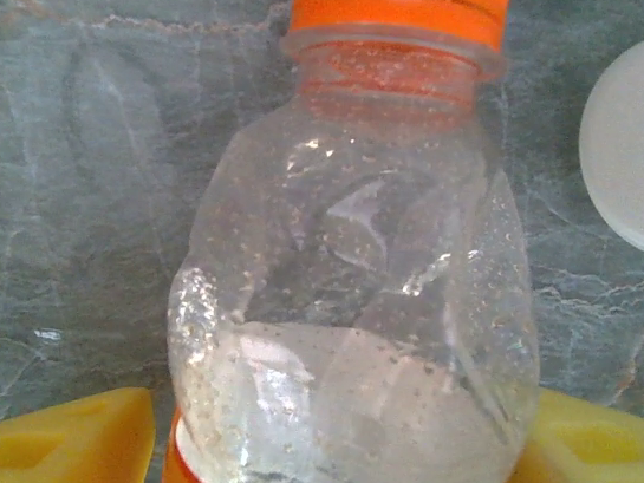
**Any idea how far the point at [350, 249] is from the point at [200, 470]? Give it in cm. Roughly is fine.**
Roughly 4 cm.

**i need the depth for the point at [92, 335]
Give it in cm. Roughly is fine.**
Roughly 10 cm.

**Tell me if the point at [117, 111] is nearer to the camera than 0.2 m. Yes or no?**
Yes.

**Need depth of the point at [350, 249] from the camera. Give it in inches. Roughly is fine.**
Roughly 3 in.

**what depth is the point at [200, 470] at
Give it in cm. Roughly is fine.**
Roughly 6 cm.

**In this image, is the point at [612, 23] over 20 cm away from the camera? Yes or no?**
No.

